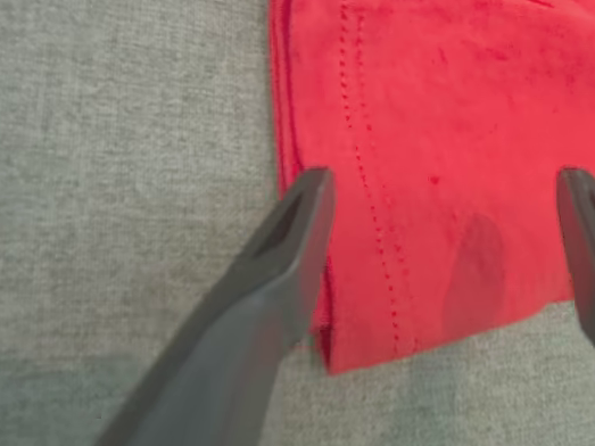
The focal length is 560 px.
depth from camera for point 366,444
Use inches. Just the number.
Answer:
4.8
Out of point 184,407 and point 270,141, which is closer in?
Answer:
point 184,407
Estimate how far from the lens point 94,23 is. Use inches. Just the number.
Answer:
4.6
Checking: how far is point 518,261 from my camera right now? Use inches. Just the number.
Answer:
5.3
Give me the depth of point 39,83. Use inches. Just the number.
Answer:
4.5
